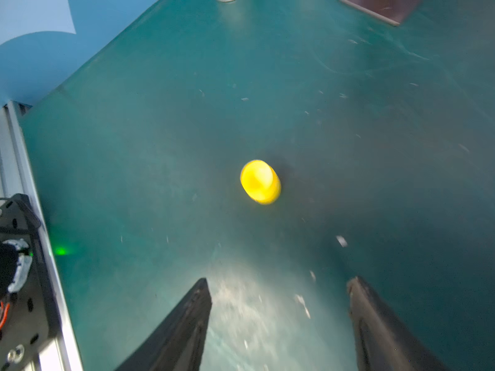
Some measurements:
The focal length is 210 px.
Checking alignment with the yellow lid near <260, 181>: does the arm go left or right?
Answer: Left.
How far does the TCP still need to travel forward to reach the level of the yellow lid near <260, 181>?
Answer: Around 10.1 cm.
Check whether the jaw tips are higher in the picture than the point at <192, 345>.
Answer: Yes.
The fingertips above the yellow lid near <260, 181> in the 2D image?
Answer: No.
